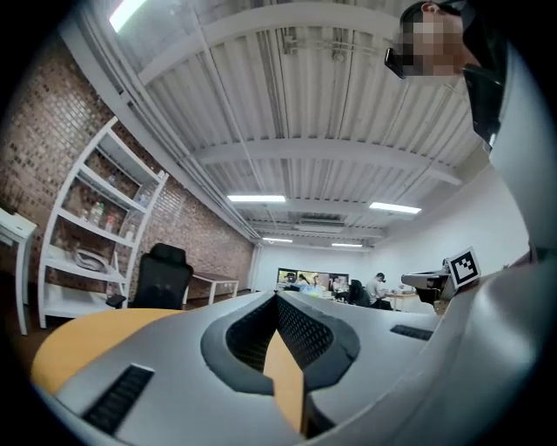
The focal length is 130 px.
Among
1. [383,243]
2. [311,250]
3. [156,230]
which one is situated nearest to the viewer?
[156,230]

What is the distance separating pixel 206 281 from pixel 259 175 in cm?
297.8

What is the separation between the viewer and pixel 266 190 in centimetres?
310.8

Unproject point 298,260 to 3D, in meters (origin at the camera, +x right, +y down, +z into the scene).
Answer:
(0.895, 1.528, 5.412)

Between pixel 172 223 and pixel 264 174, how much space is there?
200.3 centimetres

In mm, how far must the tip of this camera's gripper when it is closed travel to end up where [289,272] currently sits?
5448

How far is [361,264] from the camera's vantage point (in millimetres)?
4840

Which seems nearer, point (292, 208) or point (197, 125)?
point (197, 125)

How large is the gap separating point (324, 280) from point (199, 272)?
4.591m

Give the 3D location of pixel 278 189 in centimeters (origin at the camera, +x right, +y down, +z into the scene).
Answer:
(1.0, -80.0, 303.3)

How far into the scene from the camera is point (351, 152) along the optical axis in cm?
154.3

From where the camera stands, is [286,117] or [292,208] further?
[292,208]

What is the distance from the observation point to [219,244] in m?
3.659

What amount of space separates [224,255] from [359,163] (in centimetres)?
416.3

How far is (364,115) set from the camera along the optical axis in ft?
3.973

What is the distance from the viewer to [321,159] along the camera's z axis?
80.90 inches

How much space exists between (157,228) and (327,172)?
314.7cm

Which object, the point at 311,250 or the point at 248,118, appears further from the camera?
the point at 311,250

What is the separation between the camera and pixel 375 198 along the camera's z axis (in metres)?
2.734

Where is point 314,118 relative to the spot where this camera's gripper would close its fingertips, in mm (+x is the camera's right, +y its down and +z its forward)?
(471, -1412, 1312)

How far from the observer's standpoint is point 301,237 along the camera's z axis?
5.293 m

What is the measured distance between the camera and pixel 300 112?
1.378 meters

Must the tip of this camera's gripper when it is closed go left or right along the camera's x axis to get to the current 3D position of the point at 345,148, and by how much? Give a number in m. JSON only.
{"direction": "right", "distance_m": 0.923}

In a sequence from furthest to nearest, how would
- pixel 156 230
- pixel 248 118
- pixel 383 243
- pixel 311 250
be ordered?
pixel 311 250
pixel 383 243
pixel 156 230
pixel 248 118

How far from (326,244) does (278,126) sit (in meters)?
4.512

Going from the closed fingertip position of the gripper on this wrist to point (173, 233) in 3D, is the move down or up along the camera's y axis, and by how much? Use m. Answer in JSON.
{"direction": "down", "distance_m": 0.137}

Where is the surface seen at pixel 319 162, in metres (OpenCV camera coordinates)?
(0.729, -1.060, 2.114)
